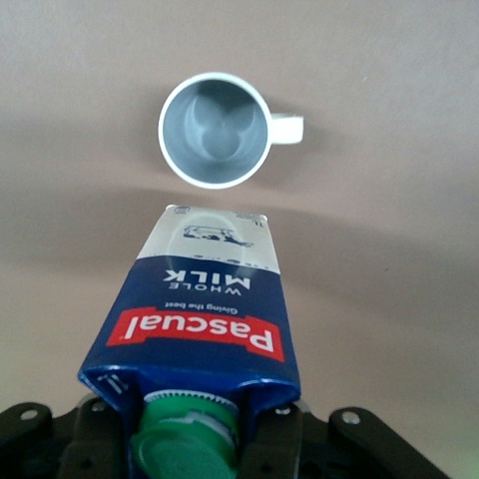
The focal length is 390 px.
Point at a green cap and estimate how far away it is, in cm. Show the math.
Position in the image: (185, 439)
Endpoints: (135, 434), (236, 434)
Span in pixels = 236 - 135 = 101 px
True span ≈ 2.8 cm
Distance = focal length × true span / span in pixels = 390 × 2.8 / 101 = 10.8 cm
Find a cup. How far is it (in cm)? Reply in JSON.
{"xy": [218, 132], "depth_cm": 37.3}
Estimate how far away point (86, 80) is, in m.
0.364
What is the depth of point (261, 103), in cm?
27.6
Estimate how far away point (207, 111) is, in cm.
36.6
